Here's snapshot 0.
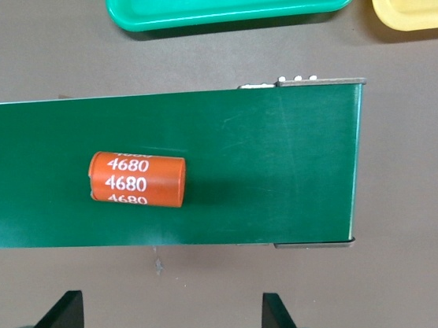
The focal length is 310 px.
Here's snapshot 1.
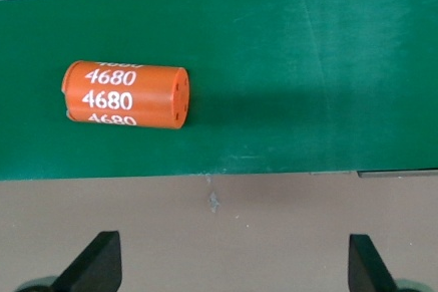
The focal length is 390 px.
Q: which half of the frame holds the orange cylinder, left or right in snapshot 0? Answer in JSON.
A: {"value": "left"}
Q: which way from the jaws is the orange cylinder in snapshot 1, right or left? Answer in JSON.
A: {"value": "left"}
